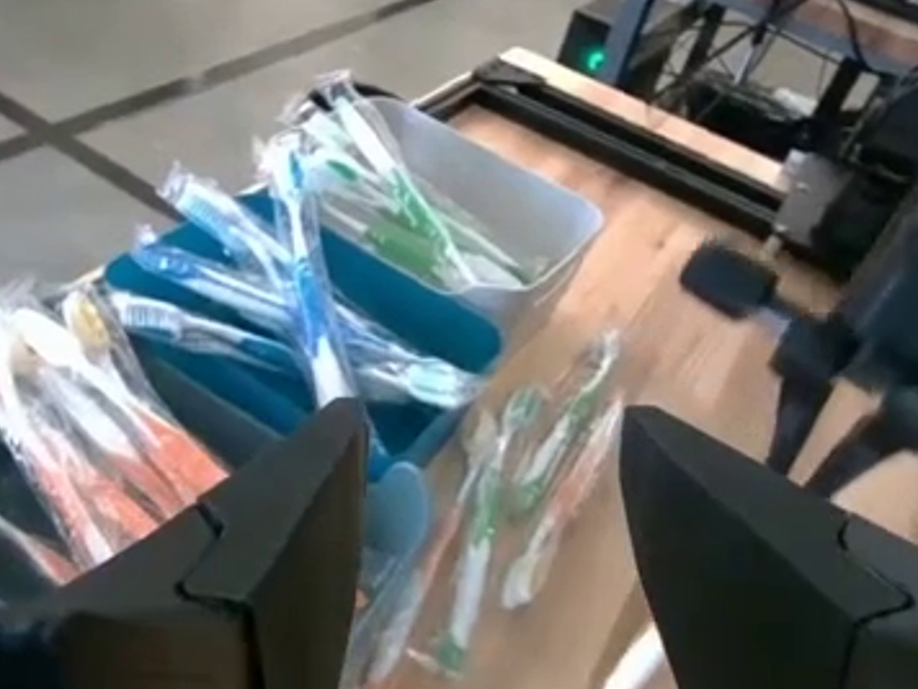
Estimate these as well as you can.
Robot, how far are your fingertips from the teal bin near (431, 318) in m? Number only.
0.364
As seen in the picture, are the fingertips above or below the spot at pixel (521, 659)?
above
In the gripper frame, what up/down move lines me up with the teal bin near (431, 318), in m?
down: 0.111
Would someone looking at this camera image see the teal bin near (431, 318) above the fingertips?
yes
